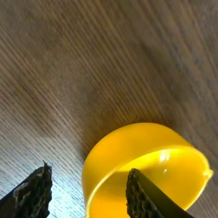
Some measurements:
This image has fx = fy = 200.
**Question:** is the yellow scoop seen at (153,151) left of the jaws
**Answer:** no

